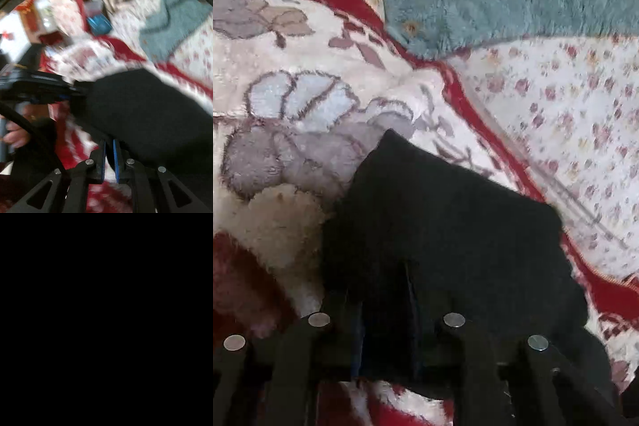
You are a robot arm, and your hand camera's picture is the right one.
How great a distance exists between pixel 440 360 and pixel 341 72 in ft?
0.72

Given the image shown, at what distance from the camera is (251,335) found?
8.2 cm

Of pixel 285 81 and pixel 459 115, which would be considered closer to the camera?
pixel 285 81

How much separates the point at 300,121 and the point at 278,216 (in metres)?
0.08

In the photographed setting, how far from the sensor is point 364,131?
15.7 centimetres

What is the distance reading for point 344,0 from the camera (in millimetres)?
313

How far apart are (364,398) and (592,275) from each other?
66.1cm

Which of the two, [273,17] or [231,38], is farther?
[273,17]

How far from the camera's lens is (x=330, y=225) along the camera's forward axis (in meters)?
0.12

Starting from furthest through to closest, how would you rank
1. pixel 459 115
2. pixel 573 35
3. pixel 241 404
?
pixel 573 35
pixel 459 115
pixel 241 404

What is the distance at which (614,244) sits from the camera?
571 millimetres

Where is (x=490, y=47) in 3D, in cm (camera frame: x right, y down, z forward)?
(11.9, -27.3, 39.6)

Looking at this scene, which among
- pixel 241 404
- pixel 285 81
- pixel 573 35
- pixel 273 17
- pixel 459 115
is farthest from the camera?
pixel 573 35

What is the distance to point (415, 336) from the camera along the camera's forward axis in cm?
7.8

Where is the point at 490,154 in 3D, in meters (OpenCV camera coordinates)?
(0.085, -0.075, 0.348)

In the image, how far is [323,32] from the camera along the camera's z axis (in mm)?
220

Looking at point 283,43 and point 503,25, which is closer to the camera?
point 283,43

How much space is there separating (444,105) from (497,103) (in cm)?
18.1

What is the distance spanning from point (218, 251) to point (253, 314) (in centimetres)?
2.8

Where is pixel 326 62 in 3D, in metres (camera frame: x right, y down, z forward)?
(-0.080, -0.127, 0.195)

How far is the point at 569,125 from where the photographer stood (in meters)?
0.46

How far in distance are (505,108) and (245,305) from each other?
46.8cm

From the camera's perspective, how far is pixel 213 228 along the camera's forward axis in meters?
0.09
